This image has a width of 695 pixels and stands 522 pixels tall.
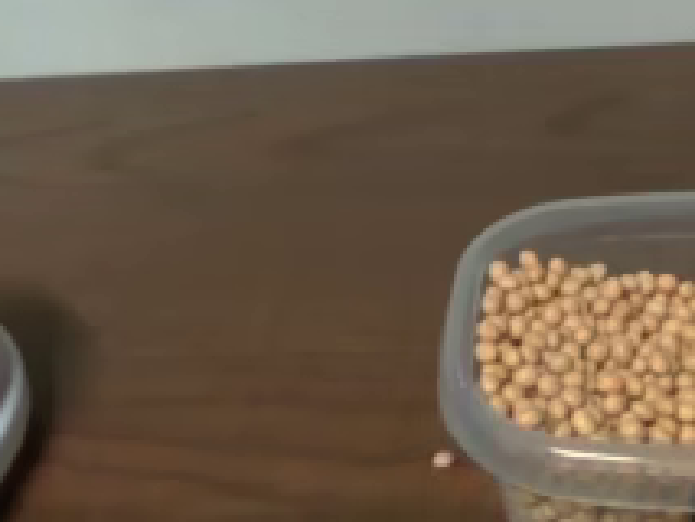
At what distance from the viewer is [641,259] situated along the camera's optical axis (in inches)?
12.73

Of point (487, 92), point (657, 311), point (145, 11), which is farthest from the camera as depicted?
point (145, 11)

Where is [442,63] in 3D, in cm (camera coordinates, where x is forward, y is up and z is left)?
(61.1, 11.5, -5.6)

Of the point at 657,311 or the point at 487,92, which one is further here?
the point at 487,92

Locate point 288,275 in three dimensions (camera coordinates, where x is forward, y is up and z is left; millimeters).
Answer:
(451, -6, 24)

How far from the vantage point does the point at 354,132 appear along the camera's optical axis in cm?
55.4

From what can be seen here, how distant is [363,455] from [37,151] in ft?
1.013

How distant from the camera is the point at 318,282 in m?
0.446

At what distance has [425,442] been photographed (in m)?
0.359

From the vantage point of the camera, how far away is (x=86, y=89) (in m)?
0.647

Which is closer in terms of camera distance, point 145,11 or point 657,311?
point 657,311

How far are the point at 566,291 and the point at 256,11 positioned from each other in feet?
1.197

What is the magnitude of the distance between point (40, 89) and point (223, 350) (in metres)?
0.310

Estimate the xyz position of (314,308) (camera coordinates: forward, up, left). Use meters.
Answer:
(0.430, -0.019, 0.012)

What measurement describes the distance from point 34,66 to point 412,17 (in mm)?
237

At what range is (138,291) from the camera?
1.498 ft

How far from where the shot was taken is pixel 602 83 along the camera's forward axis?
0.564 m

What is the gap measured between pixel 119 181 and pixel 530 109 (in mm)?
214

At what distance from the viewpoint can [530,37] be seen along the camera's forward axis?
0.601m

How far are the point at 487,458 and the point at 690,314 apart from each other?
0.095 metres

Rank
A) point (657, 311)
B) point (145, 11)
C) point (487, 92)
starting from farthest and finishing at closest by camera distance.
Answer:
point (145, 11)
point (487, 92)
point (657, 311)

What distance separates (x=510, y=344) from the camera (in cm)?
28.7
